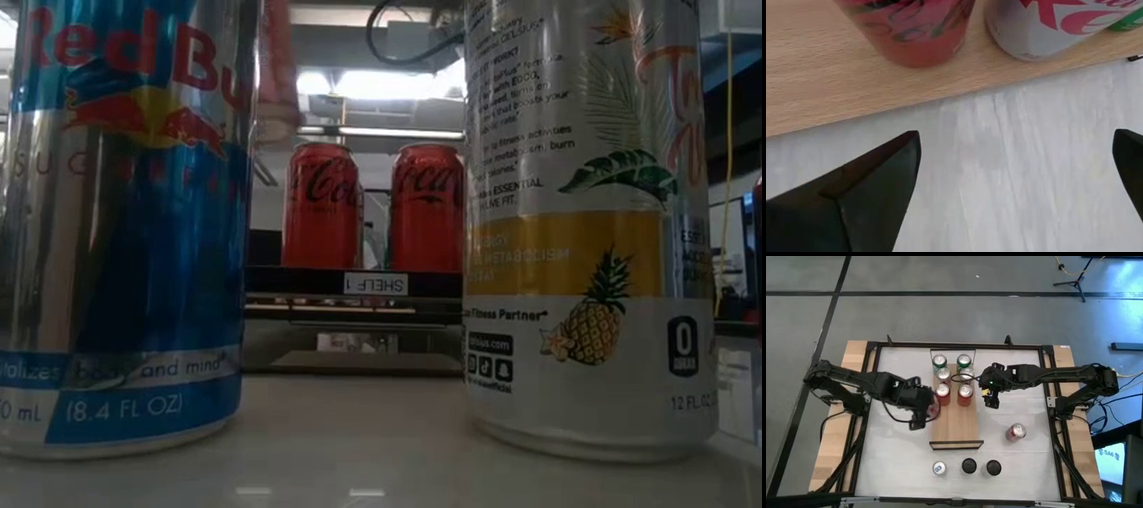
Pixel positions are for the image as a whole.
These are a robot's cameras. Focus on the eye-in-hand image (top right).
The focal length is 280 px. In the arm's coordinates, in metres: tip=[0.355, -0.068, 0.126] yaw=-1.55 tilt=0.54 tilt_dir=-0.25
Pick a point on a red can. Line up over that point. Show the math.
Red can: pixel (909, 6)
Going straight down, the gripper lands at: (980, 147)
Error right in the image ≈ -0.041 m
Error up in the image ≈ 0.047 m
Image right, in the arm's axes = (cos(yaw), sin(yaw)) = (cos(-1.55), sin(-1.55)) = (0.021, -1.000)
Image up, in the arm's axes = (-sin(yaw), cos(yaw)) = (1.000, 0.021)
Move = error right × image right + error up × image up = -0.041 × (0.021, -1.000) + 0.047 × (1.000, 0.021) = (0.046, 0.042) m
Goal = tip + move = (0.355, -0.068) + (0.046, 0.042) = (0.401, -0.026) m
Distance to move = √(0.046² + 0.042²) = 0.062 m
Lined up before moving (within 0.02 m)? 0.062 ≥ 0.02, so no
